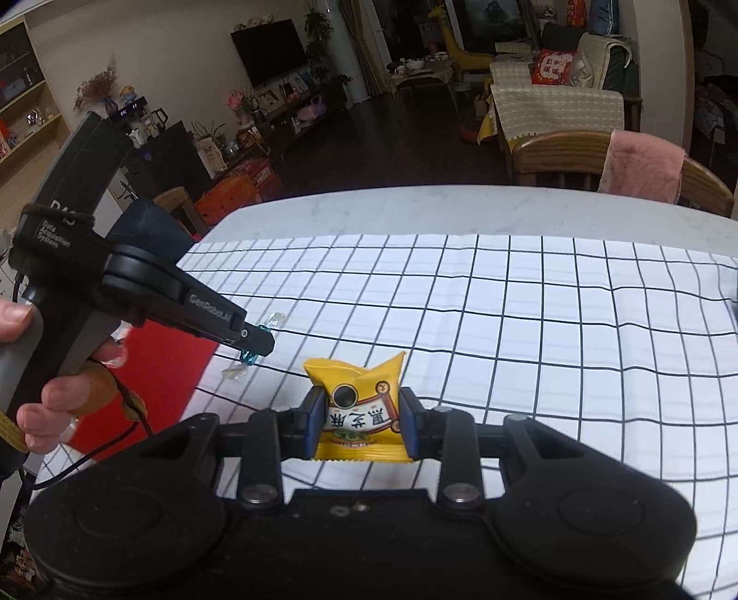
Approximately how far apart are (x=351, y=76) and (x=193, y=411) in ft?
15.098

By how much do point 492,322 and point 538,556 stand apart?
277 millimetres

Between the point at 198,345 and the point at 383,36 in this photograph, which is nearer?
the point at 198,345

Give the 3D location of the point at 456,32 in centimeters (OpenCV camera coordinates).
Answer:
(117.4, -349.8, 306.4)

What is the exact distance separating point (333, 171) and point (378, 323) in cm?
233.8

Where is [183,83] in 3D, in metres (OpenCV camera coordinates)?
(-1.451, -1.879, 2.036)

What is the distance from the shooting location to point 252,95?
276.7 centimetres

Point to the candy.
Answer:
[252, 356]

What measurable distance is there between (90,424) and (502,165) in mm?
2150

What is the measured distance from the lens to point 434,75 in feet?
8.066

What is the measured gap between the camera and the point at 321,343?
1.118 feet

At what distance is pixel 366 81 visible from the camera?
12.366 ft

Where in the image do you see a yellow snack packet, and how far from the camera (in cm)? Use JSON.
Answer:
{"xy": [360, 411], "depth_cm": 12.8}

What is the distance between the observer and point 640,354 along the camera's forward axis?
22.2cm

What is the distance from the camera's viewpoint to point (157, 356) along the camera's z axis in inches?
11.84

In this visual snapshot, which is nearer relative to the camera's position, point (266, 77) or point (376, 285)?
point (376, 285)

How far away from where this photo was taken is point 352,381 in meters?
0.130

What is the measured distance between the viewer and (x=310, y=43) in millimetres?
3178

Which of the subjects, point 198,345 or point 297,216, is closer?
point 198,345
